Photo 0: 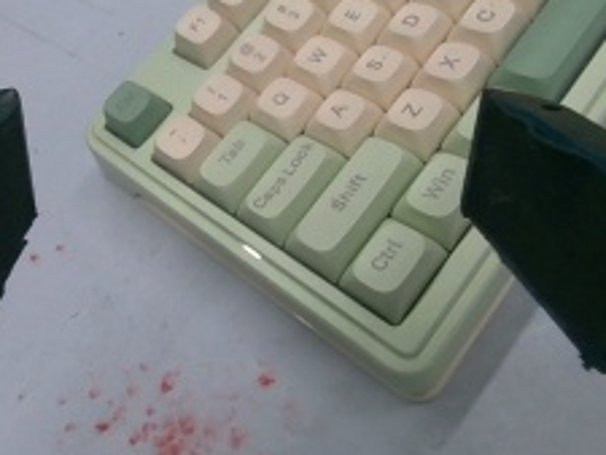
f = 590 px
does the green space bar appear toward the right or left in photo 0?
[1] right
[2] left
[1]
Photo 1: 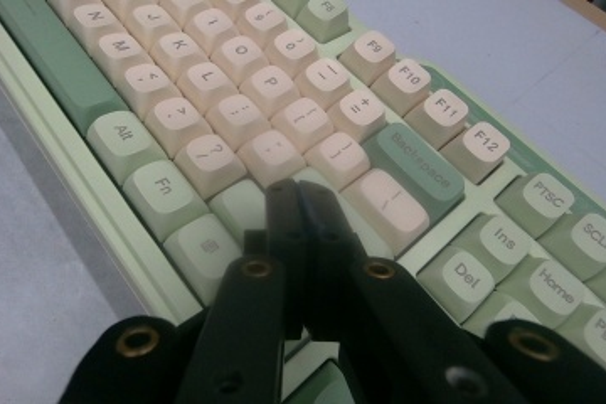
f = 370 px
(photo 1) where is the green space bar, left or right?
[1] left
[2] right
[1]
